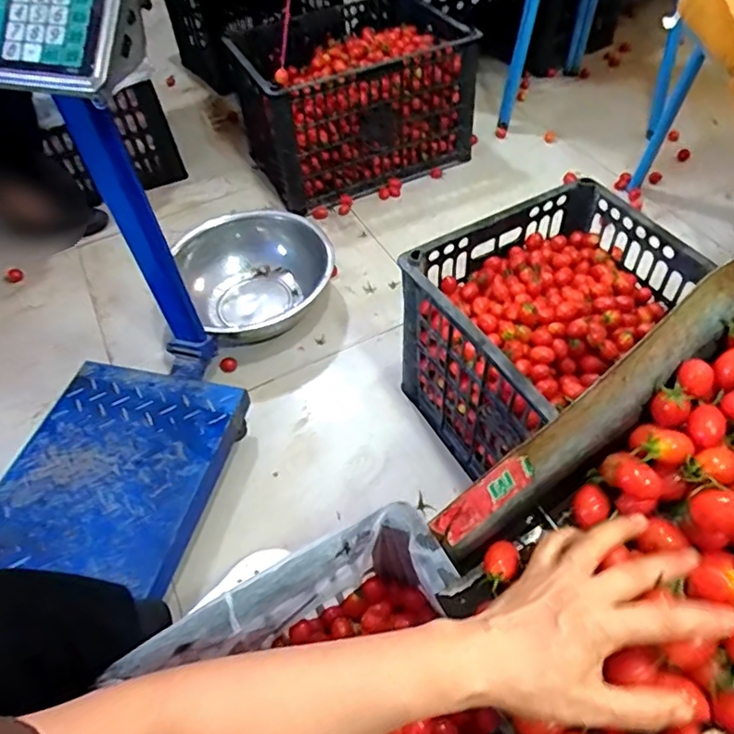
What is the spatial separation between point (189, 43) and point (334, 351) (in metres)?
1.27

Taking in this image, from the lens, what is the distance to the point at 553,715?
31.6cm

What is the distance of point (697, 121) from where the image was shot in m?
1.41

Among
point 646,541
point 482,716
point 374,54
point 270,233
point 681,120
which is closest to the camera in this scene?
point 646,541

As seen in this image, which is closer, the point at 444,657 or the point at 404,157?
the point at 444,657

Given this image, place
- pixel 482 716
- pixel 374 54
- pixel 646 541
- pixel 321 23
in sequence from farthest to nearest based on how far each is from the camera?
pixel 321 23
pixel 374 54
pixel 482 716
pixel 646 541

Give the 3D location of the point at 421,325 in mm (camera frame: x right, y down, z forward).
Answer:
(78, -59, 816)

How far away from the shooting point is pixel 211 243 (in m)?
1.09

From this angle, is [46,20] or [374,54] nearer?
[46,20]

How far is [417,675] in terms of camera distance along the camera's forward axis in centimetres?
32.4

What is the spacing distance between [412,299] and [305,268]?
0.40 metres

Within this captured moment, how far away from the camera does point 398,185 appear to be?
1.32 meters

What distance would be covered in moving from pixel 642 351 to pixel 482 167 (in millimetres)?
1124

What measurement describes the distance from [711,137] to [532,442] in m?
1.38

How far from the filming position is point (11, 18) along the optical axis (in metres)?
0.50

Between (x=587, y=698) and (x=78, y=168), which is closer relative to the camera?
(x=587, y=698)

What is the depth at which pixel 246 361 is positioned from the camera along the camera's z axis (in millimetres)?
1018

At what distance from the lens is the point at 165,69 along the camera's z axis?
5.564 ft

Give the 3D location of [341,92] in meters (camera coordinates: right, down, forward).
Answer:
(-0.052, -0.566, 1.167)

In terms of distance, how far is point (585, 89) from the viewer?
1593 millimetres

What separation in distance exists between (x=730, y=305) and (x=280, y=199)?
111.1cm

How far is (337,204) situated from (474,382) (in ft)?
2.19

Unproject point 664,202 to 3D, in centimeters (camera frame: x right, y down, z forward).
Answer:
(65.5, -36.3, 125.0)
